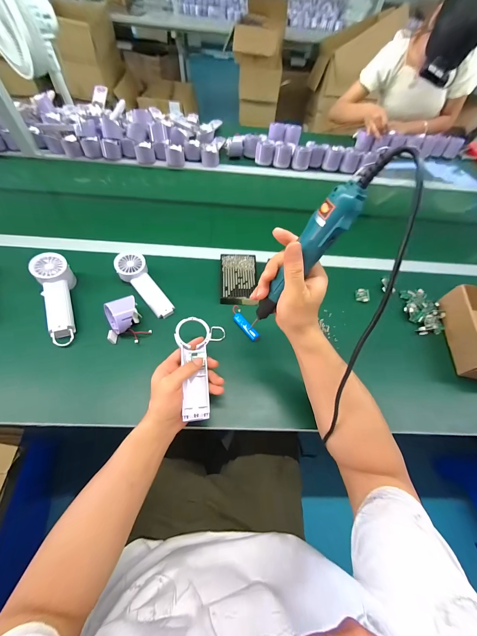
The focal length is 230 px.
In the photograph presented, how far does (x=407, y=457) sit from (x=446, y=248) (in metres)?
1.29

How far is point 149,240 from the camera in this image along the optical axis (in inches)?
46.02

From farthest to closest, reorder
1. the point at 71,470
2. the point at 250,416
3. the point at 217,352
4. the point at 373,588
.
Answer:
the point at 71,470
the point at 217,352
the point at 250,416
the point at 373,588

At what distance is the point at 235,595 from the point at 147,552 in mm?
200

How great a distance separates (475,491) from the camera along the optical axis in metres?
0.92

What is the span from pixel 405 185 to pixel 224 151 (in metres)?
1.04

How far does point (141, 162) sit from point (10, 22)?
2.540ft

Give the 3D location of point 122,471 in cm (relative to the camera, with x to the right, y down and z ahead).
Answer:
(-15.5, 20.6, 31.1)

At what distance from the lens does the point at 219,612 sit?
0.856 ft

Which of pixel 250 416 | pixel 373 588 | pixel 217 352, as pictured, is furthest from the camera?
pixel 217 352

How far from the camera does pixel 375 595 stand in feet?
0.72

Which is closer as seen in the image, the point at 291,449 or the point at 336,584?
the point at 336,584

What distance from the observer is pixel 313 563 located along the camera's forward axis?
30.4 cm

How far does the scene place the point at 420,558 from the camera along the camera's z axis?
0.23 meters

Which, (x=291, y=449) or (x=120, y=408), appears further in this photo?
(x=120, y=408)

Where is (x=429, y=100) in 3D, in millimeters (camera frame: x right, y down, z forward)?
(870, -990, 1054)

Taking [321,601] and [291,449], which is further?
[291,449]

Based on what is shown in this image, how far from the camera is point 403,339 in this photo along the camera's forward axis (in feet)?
1.83

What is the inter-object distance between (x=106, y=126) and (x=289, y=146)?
634 millimetres

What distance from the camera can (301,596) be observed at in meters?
0.26

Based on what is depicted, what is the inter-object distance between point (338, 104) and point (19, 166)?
136.8 cm

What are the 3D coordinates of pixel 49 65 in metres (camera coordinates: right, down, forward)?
(-0.870, -1.158, 1.066)

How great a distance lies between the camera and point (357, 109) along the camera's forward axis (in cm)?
100.3
